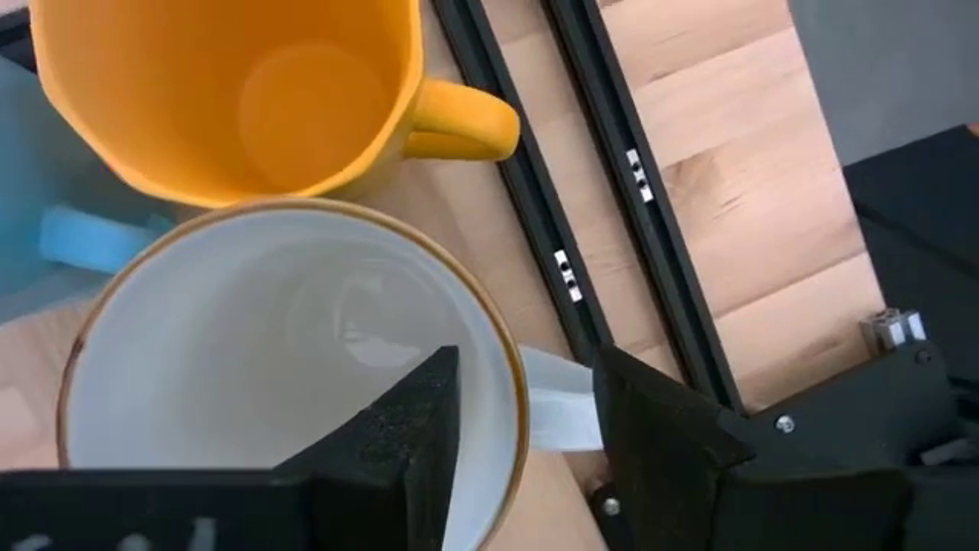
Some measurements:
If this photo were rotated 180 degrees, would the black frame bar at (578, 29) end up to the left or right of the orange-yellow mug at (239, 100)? left
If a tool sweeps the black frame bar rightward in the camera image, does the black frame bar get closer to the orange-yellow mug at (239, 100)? no
